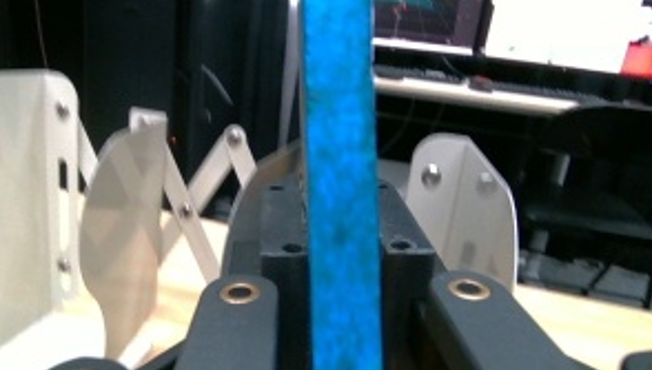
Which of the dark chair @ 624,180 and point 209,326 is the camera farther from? The dark chair @ 624,180.
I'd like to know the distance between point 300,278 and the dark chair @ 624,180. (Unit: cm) 222.7cm.
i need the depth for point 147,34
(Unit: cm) 152.7cm.
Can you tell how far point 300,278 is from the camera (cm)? 7.9cm.
